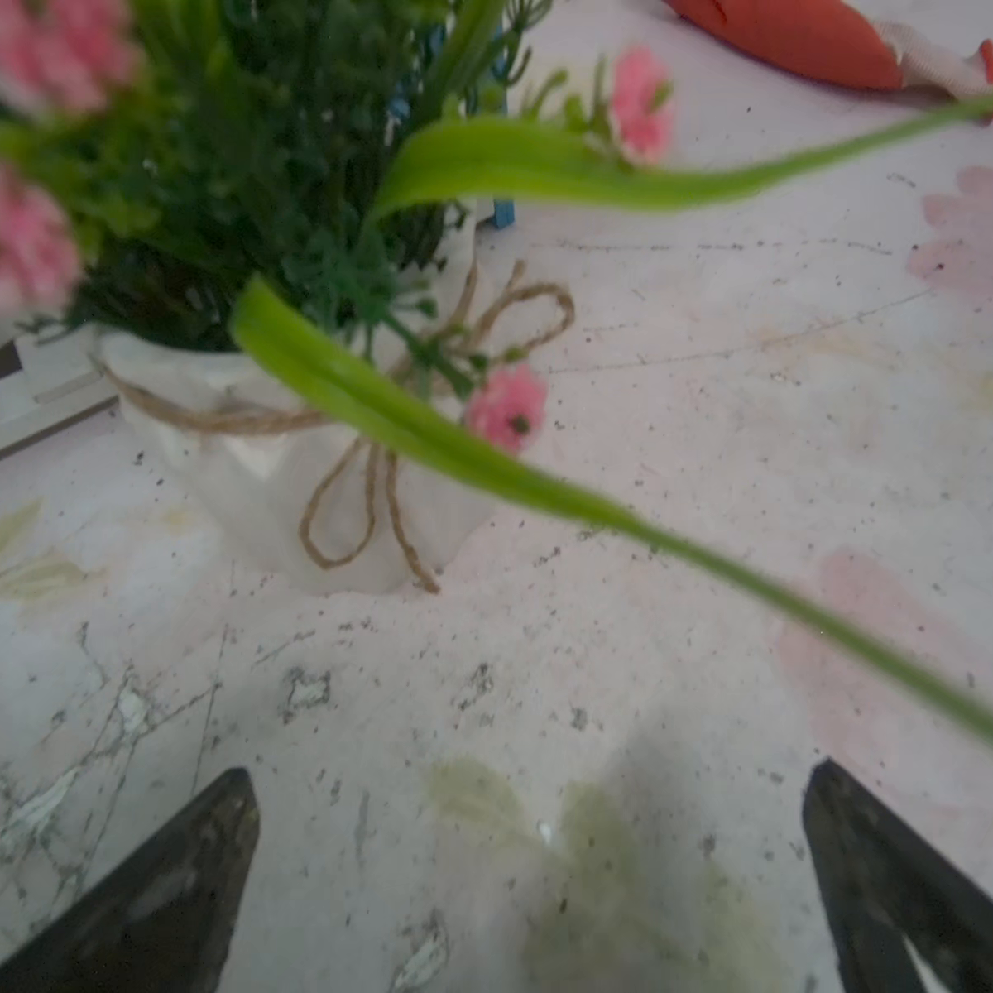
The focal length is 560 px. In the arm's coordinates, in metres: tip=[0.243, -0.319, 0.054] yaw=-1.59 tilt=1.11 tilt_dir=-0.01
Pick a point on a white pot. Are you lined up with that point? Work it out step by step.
White pot: at (257, 477)
Spot straight below the gripper: (537, 829)
Gap right in the picture ≈ -0.052 m
Gap up in the picture ≈ 0.048 m
Picture right, in the arm's axes = (cos(yaw), sin(yaw)) = (cos(-1.59), sin(-1.59)) = (-0.019, -1.000)
Picture up, in the arm's axes = (-sin(yaw), cos(yaw)) = (1.000, -0.019)
Move = gap right × picture right + gap up × picture up = -0.052 × (-0.019, -1.000) + 0.048 × (1.000, -0.019) = (0.049, 0.051) m
Goal = tip + move = (0.243, -0.319) + (0.049, 0.051) = (0.292, -0.268) m
Distance to move = √(0.049² + 0.051²) = 0.071 m
Lined up (within 0.02 m)? 0.071 ≥ 0.02, so no
